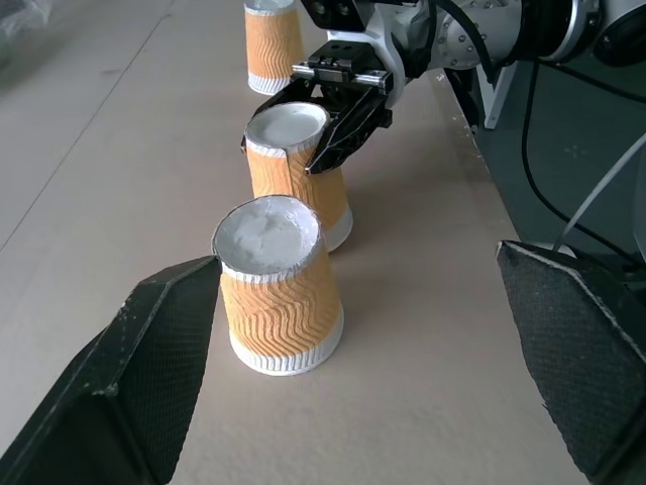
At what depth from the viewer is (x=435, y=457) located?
19.8 centimetres

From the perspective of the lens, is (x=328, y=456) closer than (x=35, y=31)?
Yes

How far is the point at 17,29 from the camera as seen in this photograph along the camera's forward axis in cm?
53.6

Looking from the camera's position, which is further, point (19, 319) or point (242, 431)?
point (19, 319)

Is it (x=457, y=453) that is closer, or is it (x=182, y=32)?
(x=457, y=453)

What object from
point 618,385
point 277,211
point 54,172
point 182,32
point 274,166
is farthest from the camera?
point 182,32

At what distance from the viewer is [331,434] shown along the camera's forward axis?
20.7 centimetres

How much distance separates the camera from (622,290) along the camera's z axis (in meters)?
0.066

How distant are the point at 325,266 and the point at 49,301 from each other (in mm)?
202

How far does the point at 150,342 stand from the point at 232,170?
303 mm

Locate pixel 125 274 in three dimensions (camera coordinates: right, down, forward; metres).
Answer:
(-0.140, 0.021, 0.281)

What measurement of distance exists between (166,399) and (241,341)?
0.149 m

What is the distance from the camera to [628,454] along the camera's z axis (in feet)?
0.202

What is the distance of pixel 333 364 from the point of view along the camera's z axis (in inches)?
9.09

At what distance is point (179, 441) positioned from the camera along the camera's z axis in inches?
2.93

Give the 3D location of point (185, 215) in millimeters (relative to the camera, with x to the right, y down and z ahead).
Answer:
(-110, -23, 317)

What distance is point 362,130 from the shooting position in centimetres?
25.2

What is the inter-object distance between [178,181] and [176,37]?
0.313 meters

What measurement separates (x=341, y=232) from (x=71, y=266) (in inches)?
7.75

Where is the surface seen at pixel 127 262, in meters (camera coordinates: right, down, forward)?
(-0.142, 0.013, 0.288)

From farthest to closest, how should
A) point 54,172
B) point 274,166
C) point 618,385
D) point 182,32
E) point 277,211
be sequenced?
point 182,32, point 54,172, point 274,166, point 277,211, point 618,385

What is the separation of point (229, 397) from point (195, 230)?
0.136 meters

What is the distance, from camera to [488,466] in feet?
0.639
